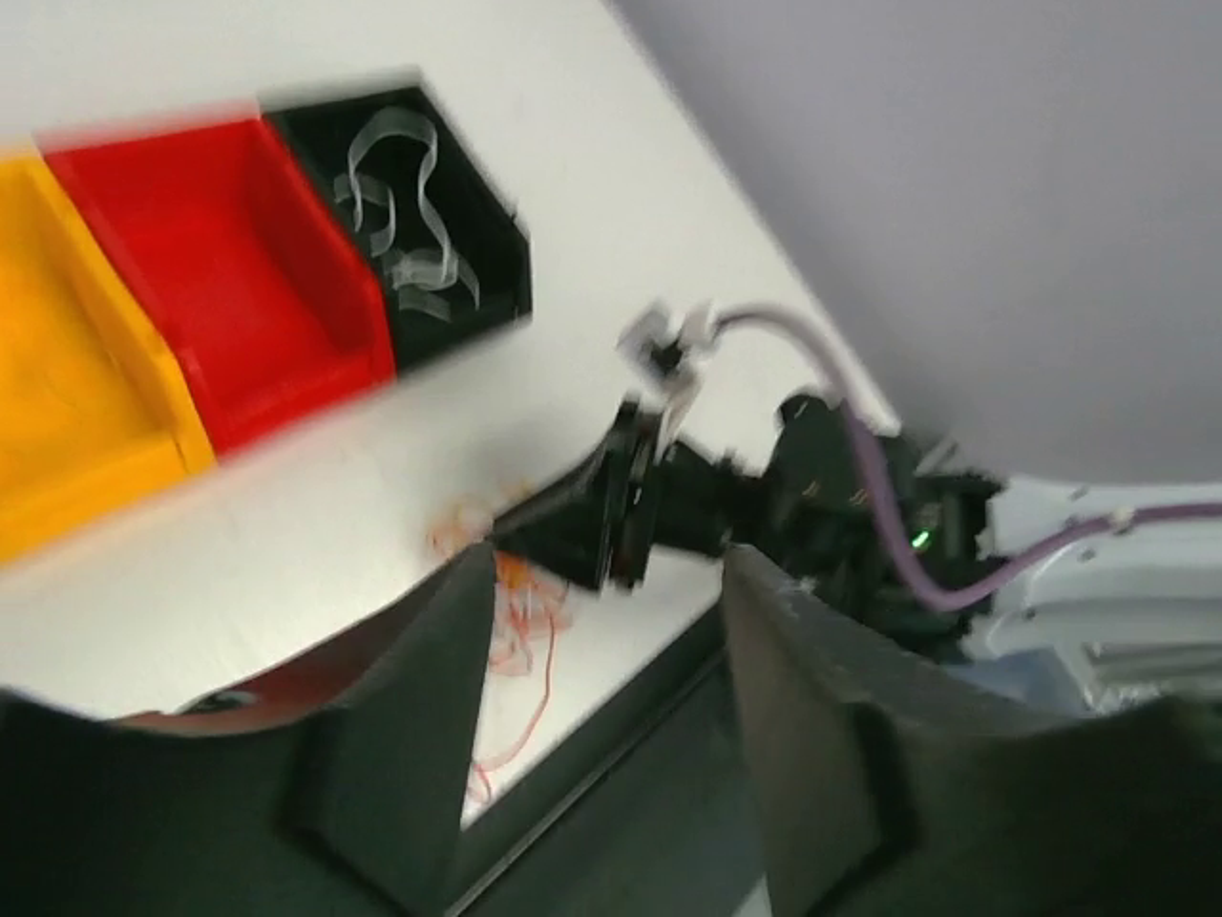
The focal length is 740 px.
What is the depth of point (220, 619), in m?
0.412
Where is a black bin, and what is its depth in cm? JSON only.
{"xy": [319, 128], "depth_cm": 48.7}
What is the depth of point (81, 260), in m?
0.376
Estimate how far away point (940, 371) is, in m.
0.785
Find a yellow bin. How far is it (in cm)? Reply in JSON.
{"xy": [100, 425], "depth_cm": 41.1}
